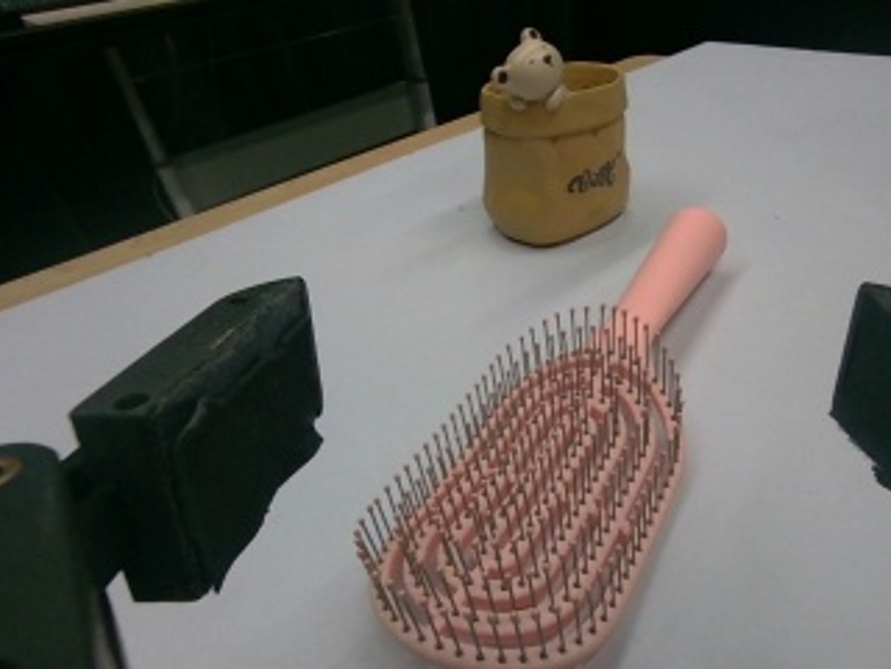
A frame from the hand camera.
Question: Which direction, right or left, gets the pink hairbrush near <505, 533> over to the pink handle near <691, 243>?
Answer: Right.

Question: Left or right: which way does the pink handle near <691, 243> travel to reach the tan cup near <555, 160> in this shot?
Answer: Left.

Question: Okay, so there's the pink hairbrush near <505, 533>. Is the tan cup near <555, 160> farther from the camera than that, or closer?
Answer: Farther.

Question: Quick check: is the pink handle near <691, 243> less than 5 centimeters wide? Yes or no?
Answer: Yes.

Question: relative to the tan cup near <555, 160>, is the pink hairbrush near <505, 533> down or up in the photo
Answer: Down.

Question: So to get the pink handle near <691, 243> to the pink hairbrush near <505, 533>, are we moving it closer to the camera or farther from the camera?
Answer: Closer.

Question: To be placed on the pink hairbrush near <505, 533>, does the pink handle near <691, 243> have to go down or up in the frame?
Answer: Down.

